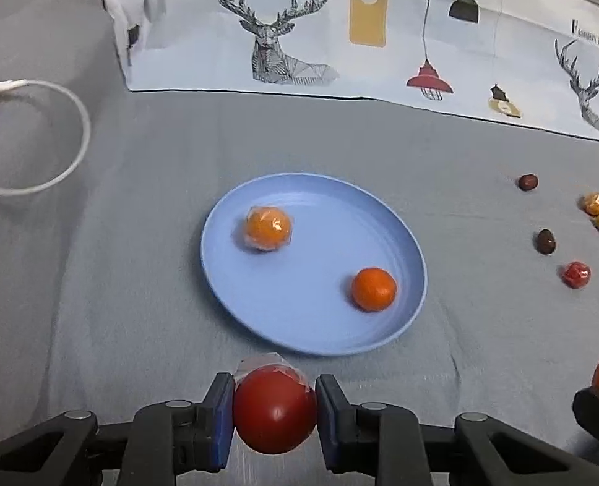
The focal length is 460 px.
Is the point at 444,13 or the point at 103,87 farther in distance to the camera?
the point at 444,13

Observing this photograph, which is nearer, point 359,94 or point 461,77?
point 359,94

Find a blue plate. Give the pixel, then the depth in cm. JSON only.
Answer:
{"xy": [292, 319], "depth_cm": 37.6}

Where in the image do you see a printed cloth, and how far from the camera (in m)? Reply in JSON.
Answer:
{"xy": [385, 22], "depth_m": 0.669}

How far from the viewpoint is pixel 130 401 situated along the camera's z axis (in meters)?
0.306

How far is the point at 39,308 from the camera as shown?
0.287 meters

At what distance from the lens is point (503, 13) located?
677 mm

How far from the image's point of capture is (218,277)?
38.0cm

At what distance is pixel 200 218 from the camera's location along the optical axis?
0.433 m

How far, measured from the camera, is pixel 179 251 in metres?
0.403

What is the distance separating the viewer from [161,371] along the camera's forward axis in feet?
1.073

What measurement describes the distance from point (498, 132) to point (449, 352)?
1.365ft

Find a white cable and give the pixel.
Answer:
(51, 183)

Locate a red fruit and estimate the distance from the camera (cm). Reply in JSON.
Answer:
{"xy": [275, 409], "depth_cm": 11.9}

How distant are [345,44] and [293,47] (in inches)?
3.26

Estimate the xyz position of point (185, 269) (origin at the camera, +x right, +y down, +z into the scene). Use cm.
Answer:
(-9.9, 2.3, 39.2)

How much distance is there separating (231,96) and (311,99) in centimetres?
10.8

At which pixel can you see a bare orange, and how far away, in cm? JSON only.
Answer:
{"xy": [374, 289], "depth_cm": 38.4}

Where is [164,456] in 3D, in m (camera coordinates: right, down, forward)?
(-0.024, 0.039, 0.075)

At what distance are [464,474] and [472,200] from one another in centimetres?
49.3

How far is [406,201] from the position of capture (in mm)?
506

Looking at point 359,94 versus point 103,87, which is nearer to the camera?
point 103,87
